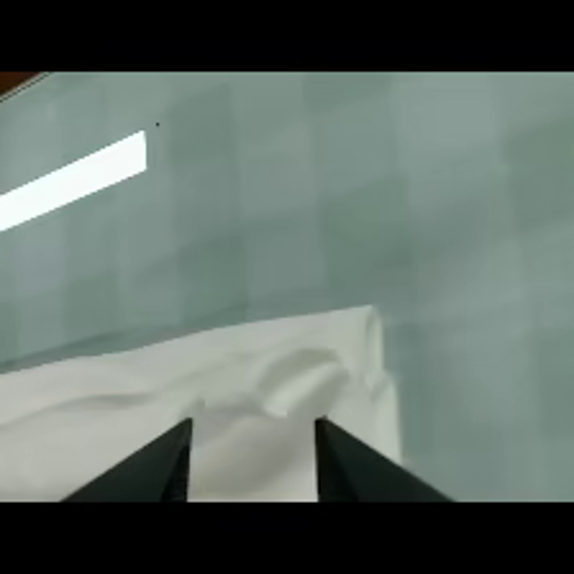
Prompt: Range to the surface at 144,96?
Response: Close to 32.0 cm.

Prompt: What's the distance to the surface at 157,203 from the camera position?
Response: 31.1 cm or so.

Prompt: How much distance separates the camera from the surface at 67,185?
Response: Looks like 34.8 cm.

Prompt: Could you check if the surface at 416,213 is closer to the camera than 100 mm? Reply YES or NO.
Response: NO.

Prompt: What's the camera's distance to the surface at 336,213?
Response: 26.0 cm or so.

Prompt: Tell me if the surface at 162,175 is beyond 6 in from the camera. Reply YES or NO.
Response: YES.

